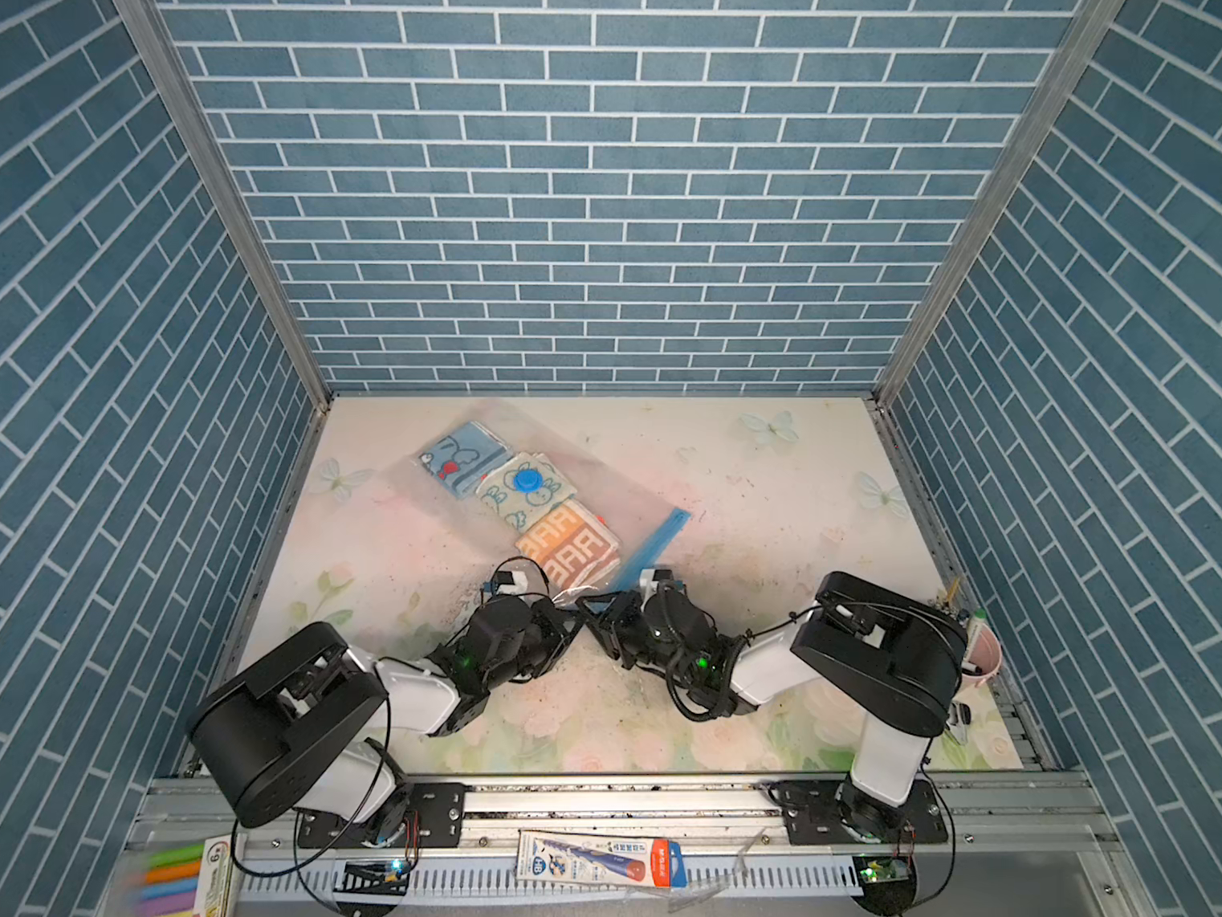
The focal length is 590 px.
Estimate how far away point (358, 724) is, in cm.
46.9
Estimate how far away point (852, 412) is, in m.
1.223
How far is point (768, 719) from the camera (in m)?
0.836
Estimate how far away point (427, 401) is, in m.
1.239
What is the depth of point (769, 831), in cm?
74.6
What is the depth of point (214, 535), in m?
0.920
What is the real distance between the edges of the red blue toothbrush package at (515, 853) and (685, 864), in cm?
20.7
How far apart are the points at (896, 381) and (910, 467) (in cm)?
19.1
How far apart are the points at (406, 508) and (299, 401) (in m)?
0.362
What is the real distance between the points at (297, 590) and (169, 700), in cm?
21.5
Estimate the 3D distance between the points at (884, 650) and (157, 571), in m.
0.873
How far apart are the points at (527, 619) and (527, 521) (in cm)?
31.8
